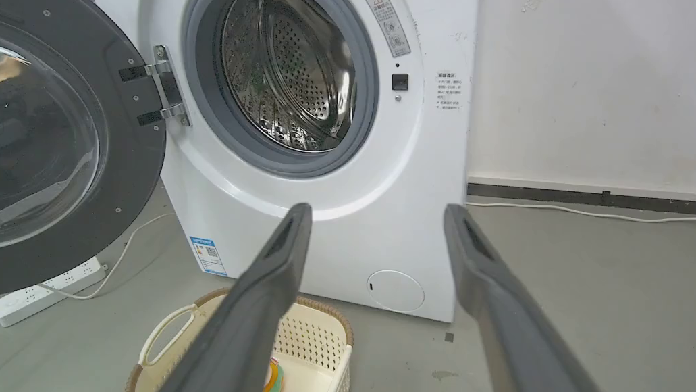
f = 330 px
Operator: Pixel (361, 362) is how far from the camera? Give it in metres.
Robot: about 0.615 metres
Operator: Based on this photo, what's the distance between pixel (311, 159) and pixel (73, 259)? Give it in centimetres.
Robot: about 41.9 centimetres
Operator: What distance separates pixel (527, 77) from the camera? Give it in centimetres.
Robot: about 83.1 centimetres
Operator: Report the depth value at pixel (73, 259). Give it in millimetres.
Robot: about 553 millimetres
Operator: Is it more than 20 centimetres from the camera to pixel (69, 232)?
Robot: yes
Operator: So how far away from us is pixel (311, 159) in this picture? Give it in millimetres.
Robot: about 579 millimetres
